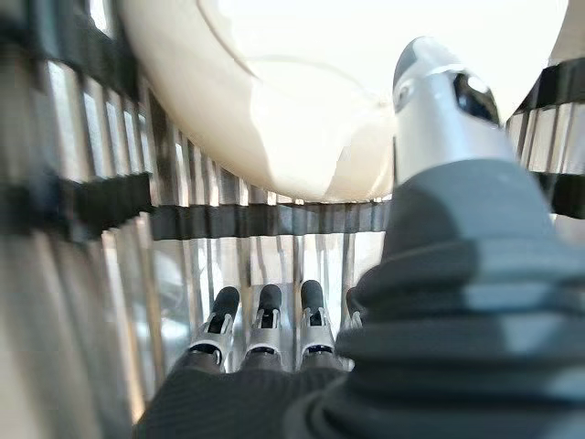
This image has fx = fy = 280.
Prompt: Camera distance of the point at 243,92 (cm)? Leave out the unit.
Response: 10.0

Prompt: Work out how far the plate at 302,91 is from the camera's viewpoint. Measure in cm. Leave out the unit.
Response: 9.8

Prompt: For this image, determine the depth of the point at 288,56. Measure in cm. Leave out the unit.
Response: 9.5

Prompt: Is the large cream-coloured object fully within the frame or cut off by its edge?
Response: Cut off at the top

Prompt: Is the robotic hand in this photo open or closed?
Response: The robotic hand is open.

Prompt: From the camera, how far is the point at 533,17 (cm)? Leave out the unit.
Response: 10.0

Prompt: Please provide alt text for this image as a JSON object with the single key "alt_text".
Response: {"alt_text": "A grey and black robotic hand near a smooth, cream-coloured rounded object, with shiny metallic strips and dark bands behind."}

